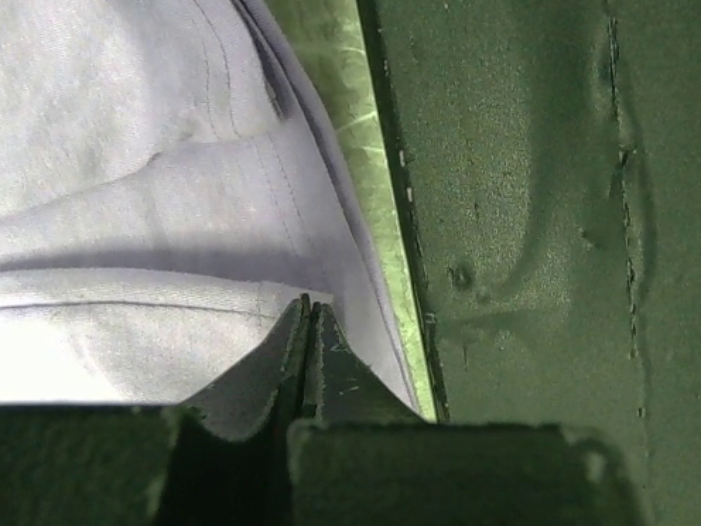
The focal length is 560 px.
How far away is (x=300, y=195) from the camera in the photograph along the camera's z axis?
16.7 cm

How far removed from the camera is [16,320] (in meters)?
0.183

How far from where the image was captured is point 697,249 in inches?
6.40

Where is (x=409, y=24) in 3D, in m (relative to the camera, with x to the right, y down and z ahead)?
(0.016, -0.066, 0.152)

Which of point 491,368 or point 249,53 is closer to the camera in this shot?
point 249,53

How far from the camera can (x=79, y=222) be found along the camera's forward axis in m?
0.177

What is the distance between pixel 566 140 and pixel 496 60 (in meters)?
0.030

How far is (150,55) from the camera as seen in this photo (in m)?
0.160

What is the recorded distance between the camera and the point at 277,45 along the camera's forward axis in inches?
6.08

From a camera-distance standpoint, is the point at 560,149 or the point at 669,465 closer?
the point at 560,149

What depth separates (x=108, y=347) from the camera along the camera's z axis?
0.597ft

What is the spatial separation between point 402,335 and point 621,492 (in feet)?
0.499

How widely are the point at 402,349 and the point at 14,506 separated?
0.524 feet

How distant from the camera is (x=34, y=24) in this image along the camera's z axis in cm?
16.0

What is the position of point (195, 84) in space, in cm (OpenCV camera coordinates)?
(-4.5, -5.2, 15.9)

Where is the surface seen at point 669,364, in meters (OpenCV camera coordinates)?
(0.099, 0.031, 0.175)

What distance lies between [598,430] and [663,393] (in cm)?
2.3

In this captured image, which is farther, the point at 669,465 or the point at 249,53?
the point at 669,465

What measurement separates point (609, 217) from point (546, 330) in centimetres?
4.0

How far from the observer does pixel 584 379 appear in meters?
0.180

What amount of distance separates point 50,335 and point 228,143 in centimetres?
9.0
